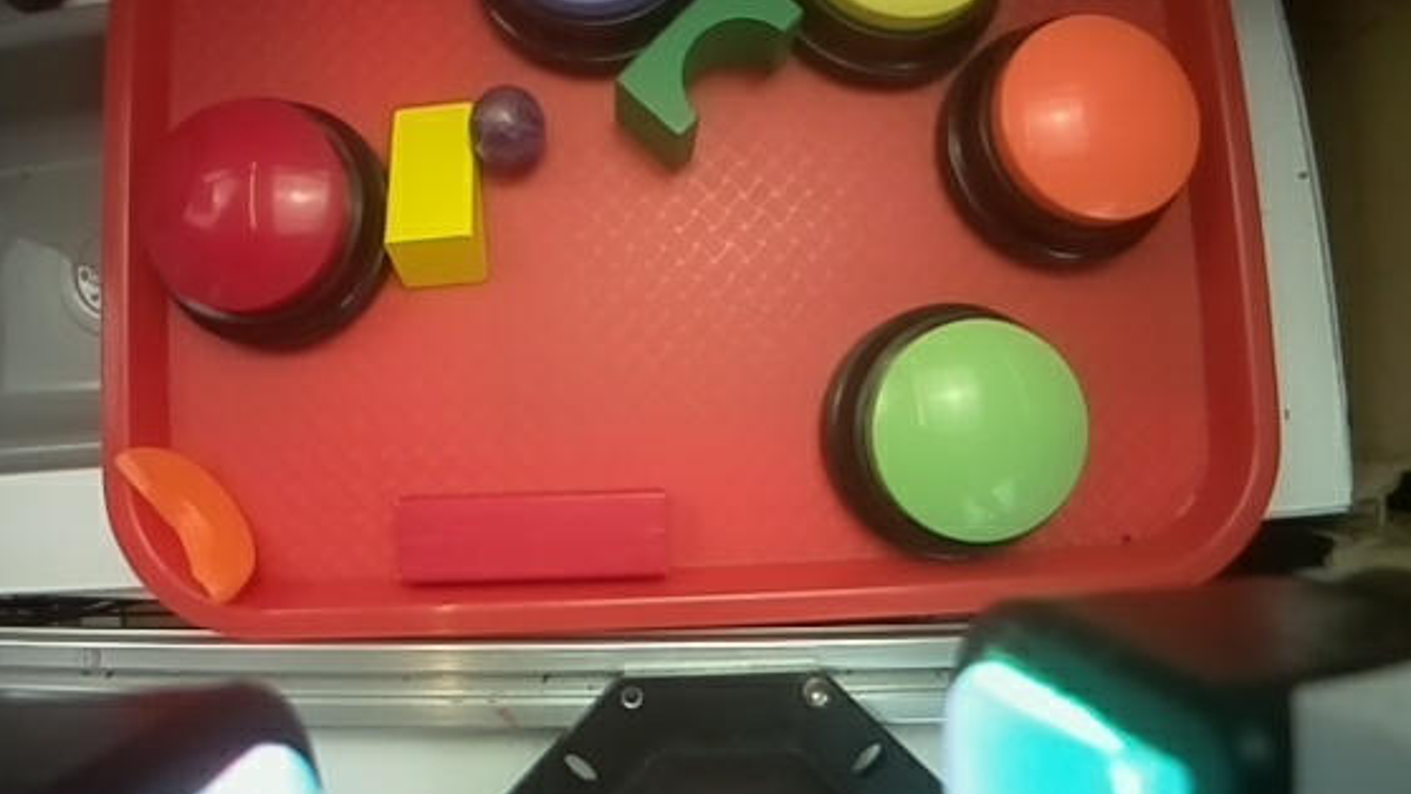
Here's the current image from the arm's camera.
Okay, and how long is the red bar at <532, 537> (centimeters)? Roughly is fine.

9 cm.

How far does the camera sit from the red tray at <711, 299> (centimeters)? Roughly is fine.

29 cm.

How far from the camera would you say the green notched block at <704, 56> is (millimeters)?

282 mm.

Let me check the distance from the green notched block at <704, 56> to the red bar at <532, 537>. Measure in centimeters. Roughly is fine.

17 cm.

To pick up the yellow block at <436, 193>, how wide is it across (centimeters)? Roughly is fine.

3 cm.

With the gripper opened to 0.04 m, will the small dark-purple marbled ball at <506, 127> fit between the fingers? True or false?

True.

